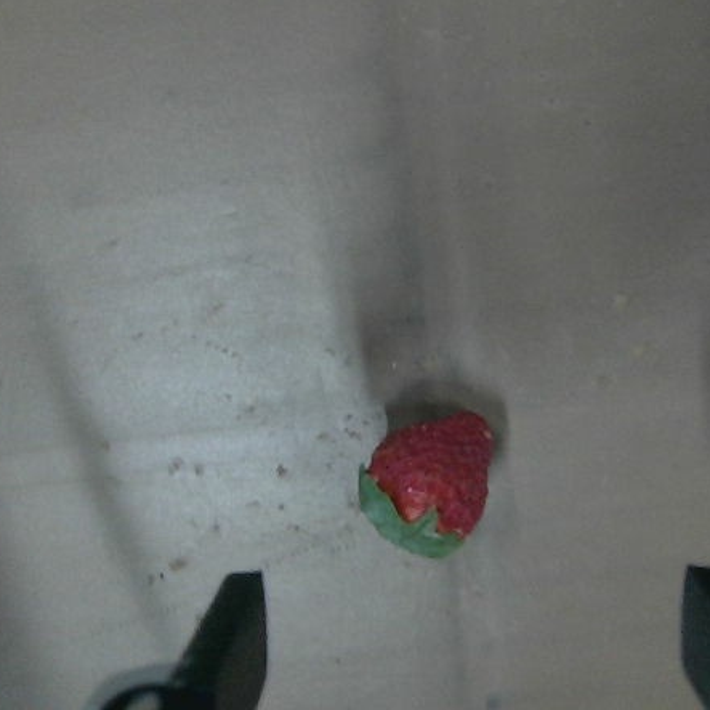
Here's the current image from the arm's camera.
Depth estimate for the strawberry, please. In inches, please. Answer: 7 in
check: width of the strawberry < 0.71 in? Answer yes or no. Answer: no
